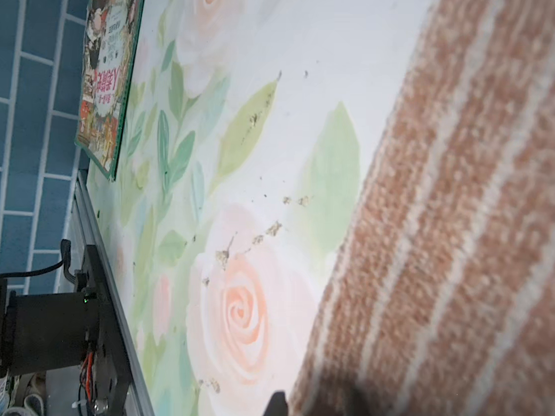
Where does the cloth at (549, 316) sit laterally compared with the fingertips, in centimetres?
Probably 4.5 cm to the right.
